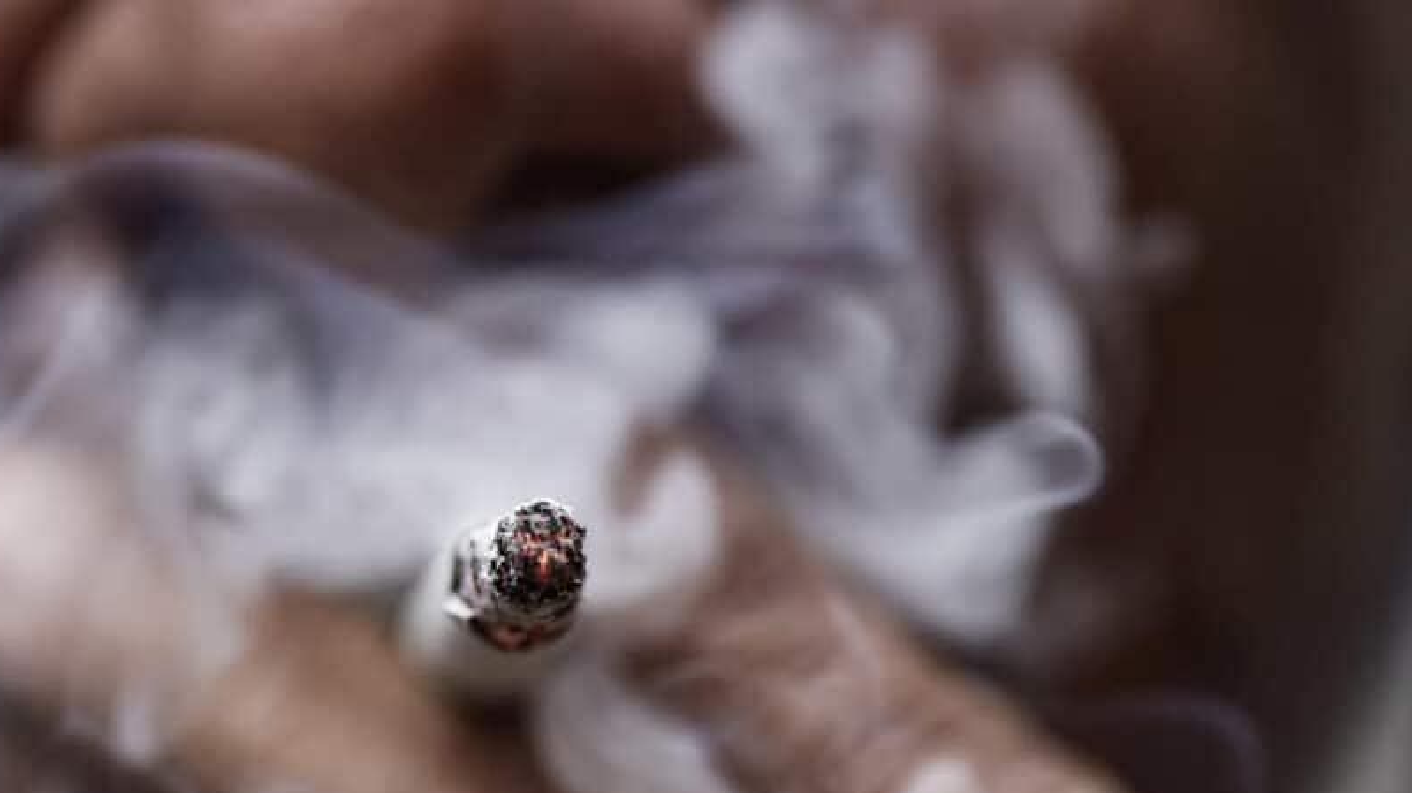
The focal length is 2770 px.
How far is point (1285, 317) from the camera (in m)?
0.221
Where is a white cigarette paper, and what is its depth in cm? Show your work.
Pixel: (497, 603)
Opposite edges: (432, 679), (571, 514)
Apparent size = sqrt((571 - 432)**2 + (679 - 514)**2) = 216 px
True size ~ 1.2 cm
Depth = focal length * true size / apparent size = 2770 * 1.2 / 216 = 15.4 cm
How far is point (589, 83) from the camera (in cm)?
19.8
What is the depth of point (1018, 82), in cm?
20.9
